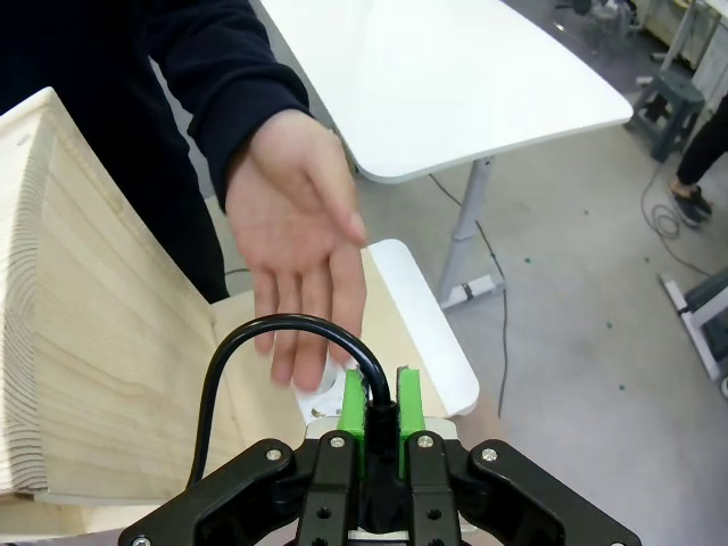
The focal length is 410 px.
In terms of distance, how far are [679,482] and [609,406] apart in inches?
18.39

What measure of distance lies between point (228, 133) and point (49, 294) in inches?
6.59

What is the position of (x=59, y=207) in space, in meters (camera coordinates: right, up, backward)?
(-0.151, 0.037, -0.162)

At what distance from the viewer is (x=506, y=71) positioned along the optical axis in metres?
0.722

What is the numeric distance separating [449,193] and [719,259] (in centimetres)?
147.5

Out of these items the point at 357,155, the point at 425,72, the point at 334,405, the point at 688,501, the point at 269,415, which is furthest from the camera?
the point at 688,501

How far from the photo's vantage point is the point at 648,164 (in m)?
1.813

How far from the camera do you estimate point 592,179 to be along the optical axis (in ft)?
5.711

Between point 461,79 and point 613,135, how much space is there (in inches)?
69.49

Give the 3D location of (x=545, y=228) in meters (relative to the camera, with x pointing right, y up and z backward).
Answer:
(0.750, 0.226, -1.593)

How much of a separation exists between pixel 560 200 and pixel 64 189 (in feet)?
6.043

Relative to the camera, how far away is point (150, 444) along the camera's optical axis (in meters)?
0.183

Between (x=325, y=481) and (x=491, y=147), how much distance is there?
0.626 m

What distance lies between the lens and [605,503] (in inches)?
42.68

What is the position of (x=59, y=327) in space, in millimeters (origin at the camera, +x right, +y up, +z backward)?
(-128, -19, -138)

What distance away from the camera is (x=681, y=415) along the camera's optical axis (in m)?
1.196

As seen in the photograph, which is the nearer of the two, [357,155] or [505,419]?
[357,155]

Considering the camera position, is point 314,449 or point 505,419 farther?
point 505,419

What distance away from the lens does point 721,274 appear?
1.229 m

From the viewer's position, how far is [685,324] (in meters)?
1.368

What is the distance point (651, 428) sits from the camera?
1.187m

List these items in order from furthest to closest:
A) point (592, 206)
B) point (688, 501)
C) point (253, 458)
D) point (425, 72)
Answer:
point (592, 206)
point (688, 501)
point (425, 72)
point (253, 458)

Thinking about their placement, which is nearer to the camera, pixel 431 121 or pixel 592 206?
pixel 431 121
